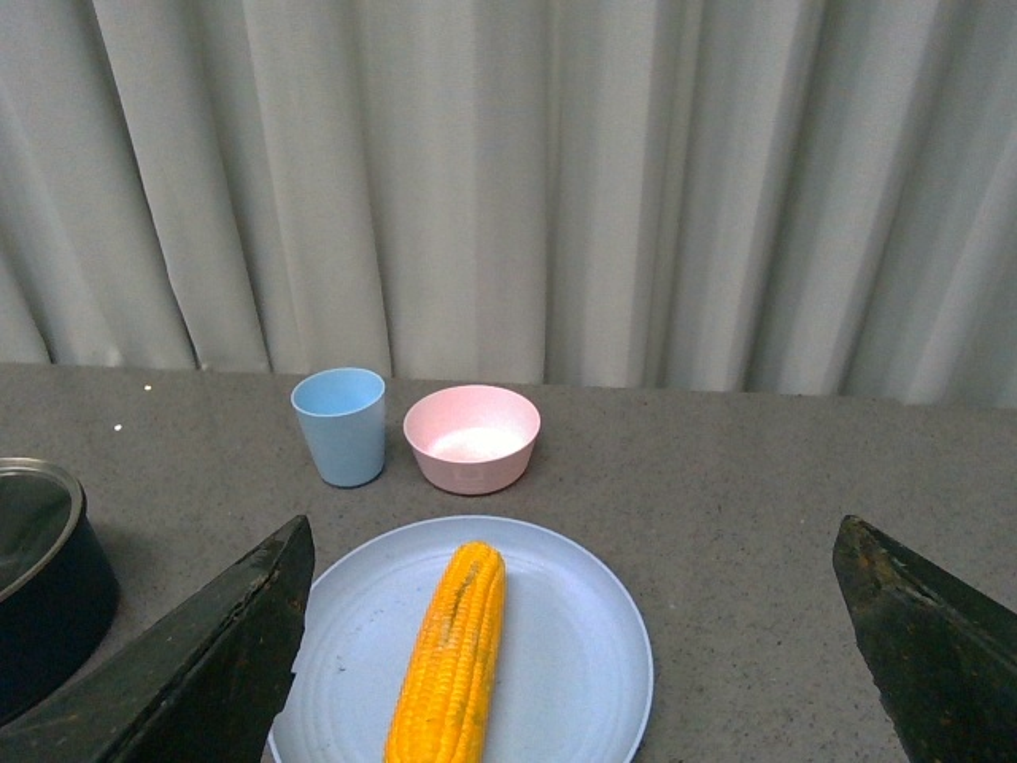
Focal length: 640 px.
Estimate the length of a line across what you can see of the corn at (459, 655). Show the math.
Actual span ≈ 4.7 cm
Endpoints: (414, 648), (495, 662)
Apparent span = √((495 - 414)² + (662 - 648)²) = 82 px
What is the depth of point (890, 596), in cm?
8.6
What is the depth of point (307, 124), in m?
0.572
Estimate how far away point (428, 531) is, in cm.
47.1
